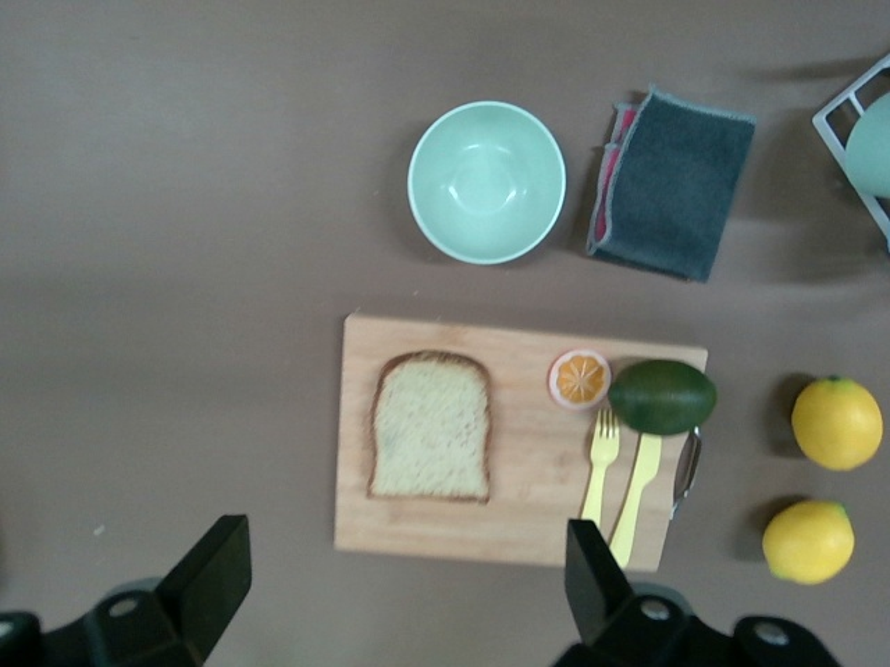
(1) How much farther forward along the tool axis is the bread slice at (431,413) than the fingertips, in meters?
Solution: Around 0.333 meters to go.
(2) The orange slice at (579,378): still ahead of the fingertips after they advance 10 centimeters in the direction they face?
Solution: yes
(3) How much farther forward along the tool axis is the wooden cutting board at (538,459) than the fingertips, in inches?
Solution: Roughly 13.5 inches ahead of the tips.
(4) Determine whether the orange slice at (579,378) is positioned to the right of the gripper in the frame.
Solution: yes
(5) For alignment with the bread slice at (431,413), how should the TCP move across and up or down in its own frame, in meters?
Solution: It's 0.002 meters left and 0.051 meters down.
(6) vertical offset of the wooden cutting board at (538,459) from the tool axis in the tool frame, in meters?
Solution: You'd move 0.099 meters down.
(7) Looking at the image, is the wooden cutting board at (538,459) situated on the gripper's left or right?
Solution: Looks like right.
